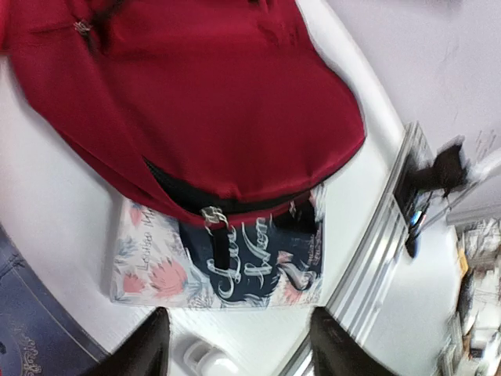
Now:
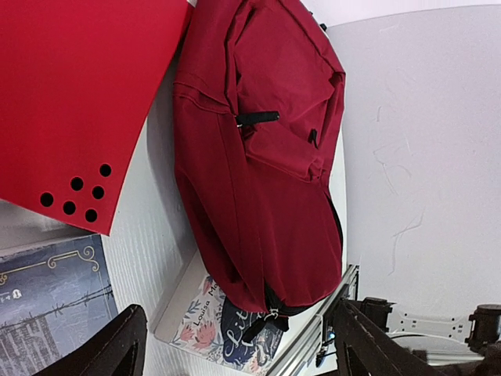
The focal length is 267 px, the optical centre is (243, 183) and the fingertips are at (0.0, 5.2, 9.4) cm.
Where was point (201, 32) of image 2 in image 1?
out of view
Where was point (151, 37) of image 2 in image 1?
out of view
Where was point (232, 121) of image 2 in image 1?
[74, 33]
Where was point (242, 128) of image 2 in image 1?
[97, 28]
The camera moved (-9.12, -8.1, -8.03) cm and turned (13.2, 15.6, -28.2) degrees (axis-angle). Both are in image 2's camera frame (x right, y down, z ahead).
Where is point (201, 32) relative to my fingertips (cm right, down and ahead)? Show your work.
Match in image 1: out of view, so can't triangulate
Estimated depth ≈ 20.2 cm
Right of the camera ≈ -3.6 cm
Down from the camera ≈ -12.9 cm
Offset = (right, down, depth) - fingertips = (-3.6, -12.9, 20.2) - (0.0, 5.2, 9.4) = (-3.6, -18.1, 10.8) cm
Is that point where the fingertips would close? no
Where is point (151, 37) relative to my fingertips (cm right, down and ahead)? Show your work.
Match in image 1: out of view, so can't triangulate
Estimated depth ≈ 17.8 cm
Right of the camera ≈ -7.2 cm
Down from the camera ≈ -11.3 cm
Offset = (right, down, depth) - fingertips = (-7.2, -11.3, 17.8) - (0.0, 5.2, 9.4) = (-7.2, -16.5, 8.4) cm
Is that point where the fingertips would close? no
